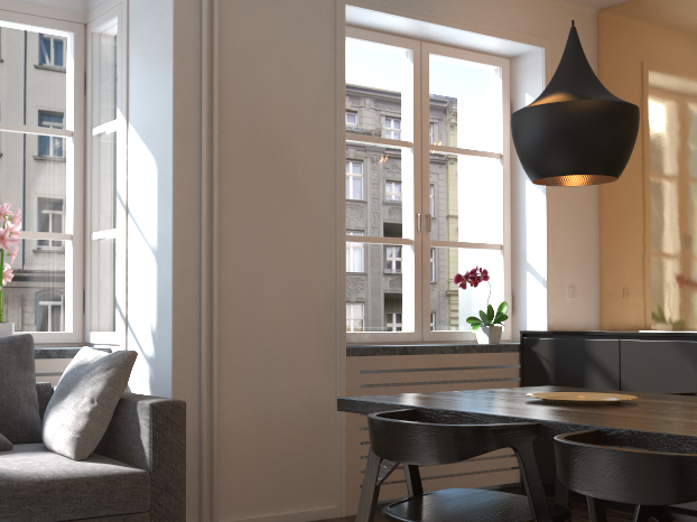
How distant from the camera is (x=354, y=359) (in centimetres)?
483

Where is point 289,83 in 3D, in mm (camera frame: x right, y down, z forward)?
(-279, -835, 4680)

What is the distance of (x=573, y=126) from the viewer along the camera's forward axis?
10.5 ft

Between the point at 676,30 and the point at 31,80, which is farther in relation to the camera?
the point at 31,80

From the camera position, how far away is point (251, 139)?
4534mm

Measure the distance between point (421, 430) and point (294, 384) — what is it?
200cm

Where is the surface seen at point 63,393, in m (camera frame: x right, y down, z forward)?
(-1.11, 0.52, 3.76)

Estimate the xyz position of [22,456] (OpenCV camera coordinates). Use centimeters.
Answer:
(-120, 72, 356)

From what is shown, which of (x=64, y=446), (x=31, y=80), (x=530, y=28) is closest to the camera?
(x=64, y=446)

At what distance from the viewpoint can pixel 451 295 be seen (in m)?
60.9

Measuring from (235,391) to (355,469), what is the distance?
0.79 metres

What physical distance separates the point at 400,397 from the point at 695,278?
268 centimetres

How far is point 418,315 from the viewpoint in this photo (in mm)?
5420

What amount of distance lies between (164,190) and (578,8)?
2.96 m

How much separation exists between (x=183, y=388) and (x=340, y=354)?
2.82ft

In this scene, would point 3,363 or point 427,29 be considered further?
point 427,29

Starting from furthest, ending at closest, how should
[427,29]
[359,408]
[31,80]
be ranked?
[31,80]
[427,29]
[359,408]

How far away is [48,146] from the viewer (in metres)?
52.8

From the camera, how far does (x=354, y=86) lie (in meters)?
60.3

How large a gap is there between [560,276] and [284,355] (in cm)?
196

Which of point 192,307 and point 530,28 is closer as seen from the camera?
point 192,307

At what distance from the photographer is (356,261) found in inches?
2328

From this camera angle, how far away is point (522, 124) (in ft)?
10.9
